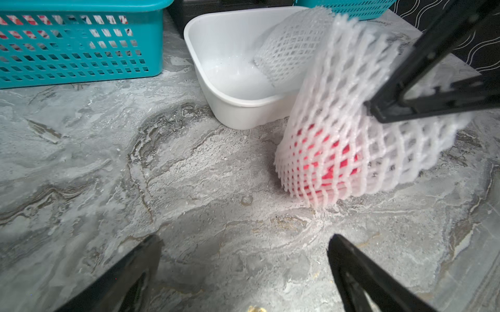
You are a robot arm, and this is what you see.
Would cropping away the right half of the photo leave the part of the teal basket seen at x=66, y=41 in it? Format: JSON

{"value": "yes"}

If the teal basket seen at x=66, y=41 is the target, which direction of camera turn would worsen the aim, left or right? Format: JSON

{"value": "right"}

